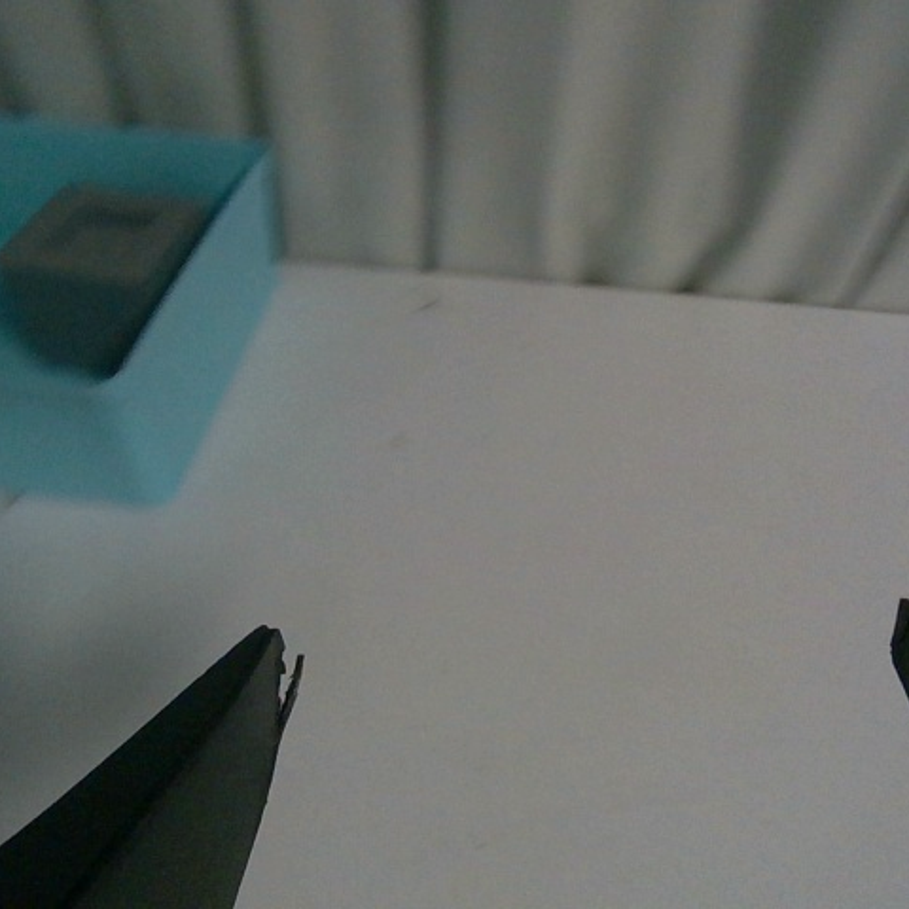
Determine whether the blue box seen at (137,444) is within 500 mm of the end-effector fingertips.
yes
